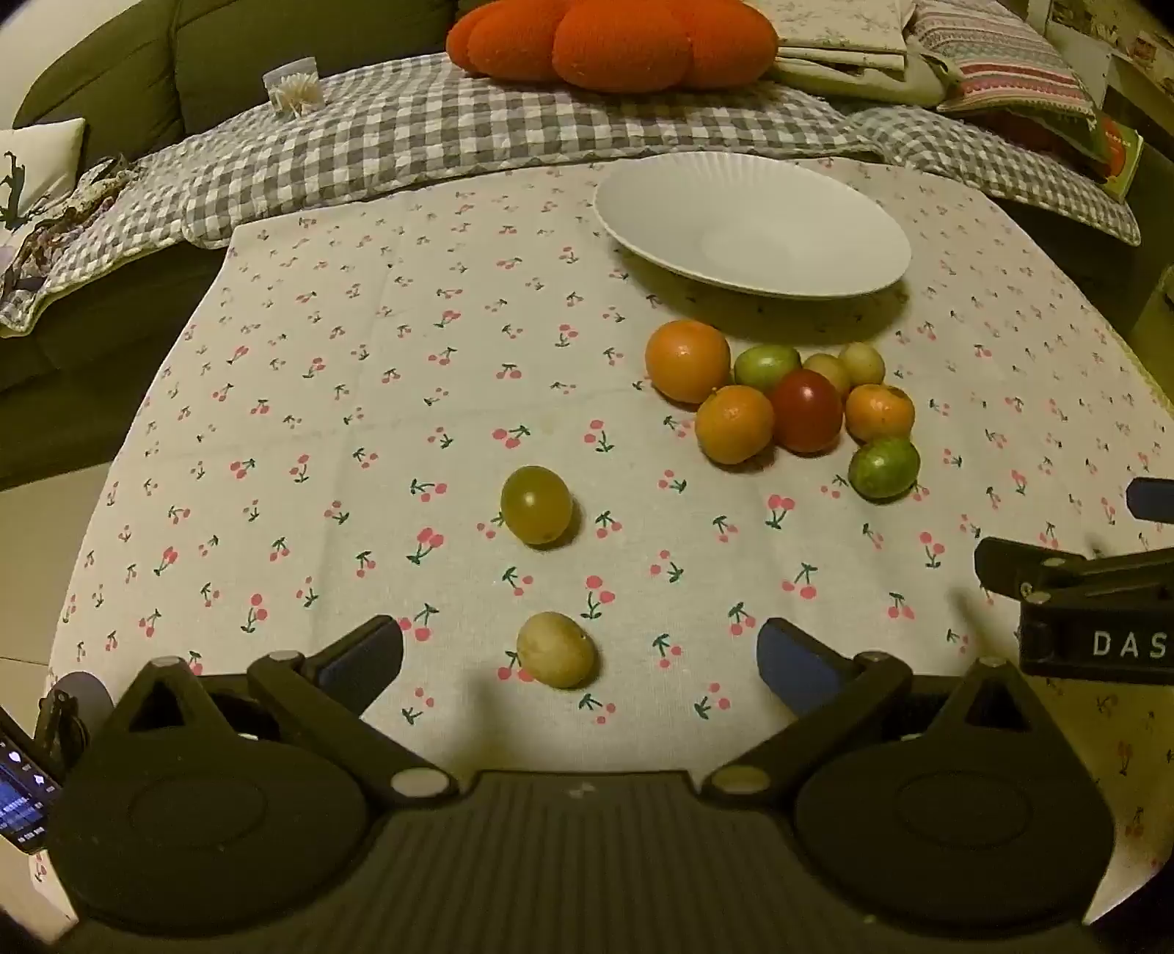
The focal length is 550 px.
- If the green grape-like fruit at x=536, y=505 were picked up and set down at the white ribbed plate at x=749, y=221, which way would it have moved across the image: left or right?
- right
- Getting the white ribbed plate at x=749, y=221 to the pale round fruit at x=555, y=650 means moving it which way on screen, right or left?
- left
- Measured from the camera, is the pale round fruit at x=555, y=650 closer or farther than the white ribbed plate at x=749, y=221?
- closer
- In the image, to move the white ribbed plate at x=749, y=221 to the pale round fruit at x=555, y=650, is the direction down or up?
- down
